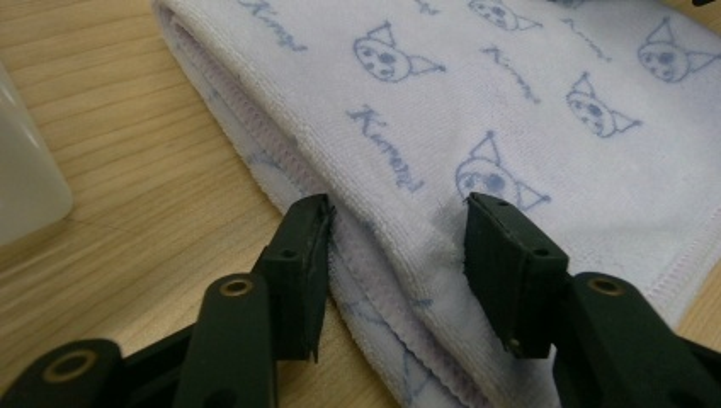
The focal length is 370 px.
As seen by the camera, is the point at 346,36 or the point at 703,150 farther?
the point at 703,150

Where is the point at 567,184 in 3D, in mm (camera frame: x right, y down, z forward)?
(57, -6, 102)

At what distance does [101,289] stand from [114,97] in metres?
0.06

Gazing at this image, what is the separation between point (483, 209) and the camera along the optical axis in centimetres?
8.1

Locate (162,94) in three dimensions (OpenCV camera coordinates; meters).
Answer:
(-0.067, -0.037, 0.124)

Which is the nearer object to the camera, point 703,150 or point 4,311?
point 4,311

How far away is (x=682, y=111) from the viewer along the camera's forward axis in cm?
13.6

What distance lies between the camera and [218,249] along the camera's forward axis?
105mm

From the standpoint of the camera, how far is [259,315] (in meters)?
0.06

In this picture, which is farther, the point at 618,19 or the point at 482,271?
the point at 618,19

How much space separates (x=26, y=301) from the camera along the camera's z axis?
89 millimetres

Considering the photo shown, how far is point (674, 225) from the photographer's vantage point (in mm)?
106

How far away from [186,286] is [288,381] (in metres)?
0.04

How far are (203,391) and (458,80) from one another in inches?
3.93

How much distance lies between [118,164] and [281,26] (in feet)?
0.21

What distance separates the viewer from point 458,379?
78 mm

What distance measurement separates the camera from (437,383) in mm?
80

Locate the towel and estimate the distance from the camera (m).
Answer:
[475,94], 0.108 m
